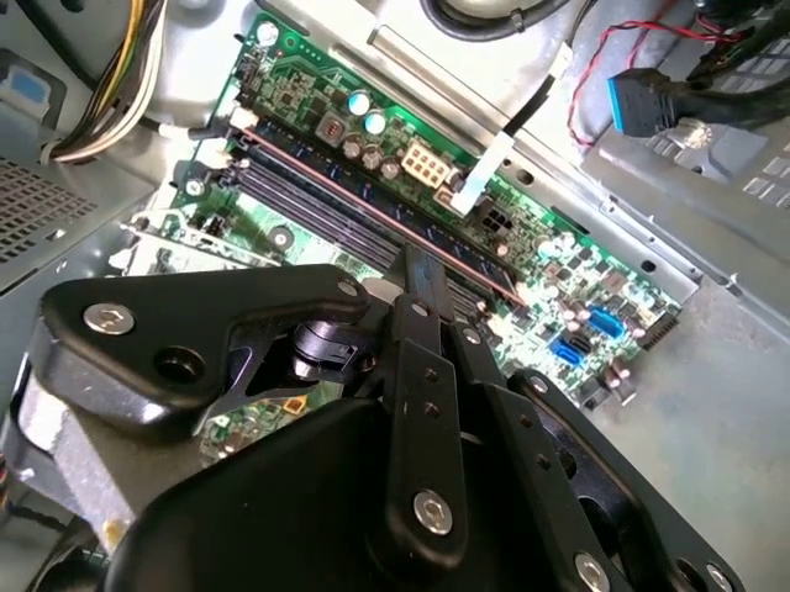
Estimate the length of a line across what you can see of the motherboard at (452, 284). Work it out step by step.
Actual size ≈ 24.5 cm
Opposite edges: (207, 140), (635, 391)
Size in the image = √((635 - 207)² + (391 - 140)²) = 496 px
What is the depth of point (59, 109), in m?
0.210
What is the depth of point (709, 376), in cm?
23.0
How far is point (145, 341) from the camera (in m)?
0.069
